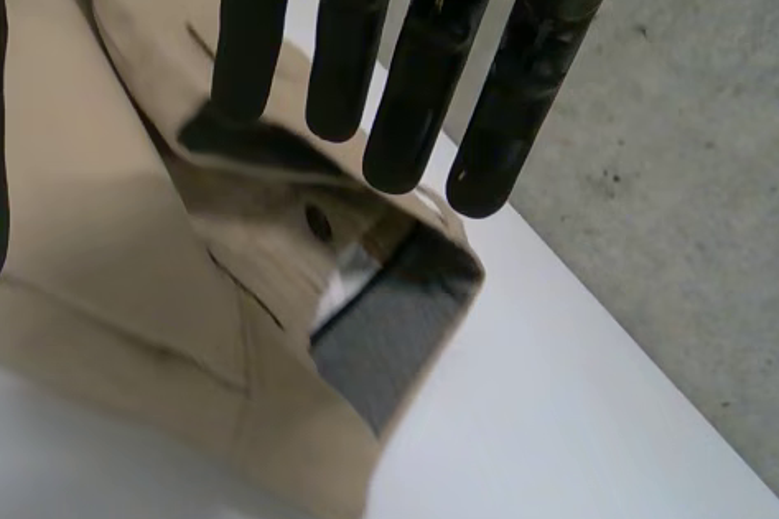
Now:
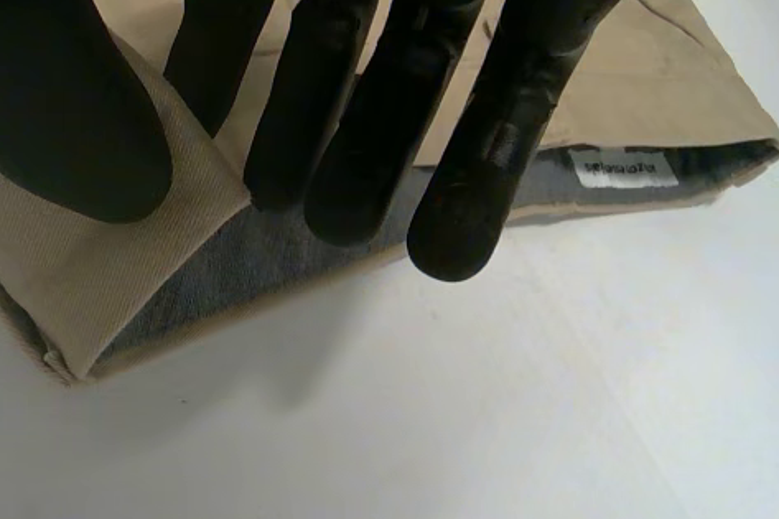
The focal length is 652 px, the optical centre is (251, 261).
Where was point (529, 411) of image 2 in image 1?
out of view
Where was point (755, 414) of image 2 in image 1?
out of view
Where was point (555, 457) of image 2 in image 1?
out of view
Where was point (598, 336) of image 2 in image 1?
out of view
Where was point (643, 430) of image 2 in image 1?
out of view
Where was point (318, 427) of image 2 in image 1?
out of view
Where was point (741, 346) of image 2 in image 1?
out of view
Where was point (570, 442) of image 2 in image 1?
out of view
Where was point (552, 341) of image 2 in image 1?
out of view
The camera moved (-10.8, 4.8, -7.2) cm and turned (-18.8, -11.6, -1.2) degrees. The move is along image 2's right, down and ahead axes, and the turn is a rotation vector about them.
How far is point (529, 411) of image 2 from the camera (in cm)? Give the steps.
Match in image 1: out of view, so can't triangulate
Depth: about 19.7 cm
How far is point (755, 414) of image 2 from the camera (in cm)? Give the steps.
Match in image 1: out of view, so can't triangulate
Depth: about 24.4 cm
